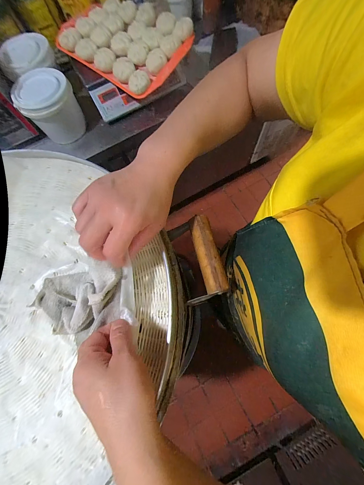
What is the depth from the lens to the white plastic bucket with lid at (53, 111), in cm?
68.5
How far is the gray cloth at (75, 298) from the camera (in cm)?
26.6
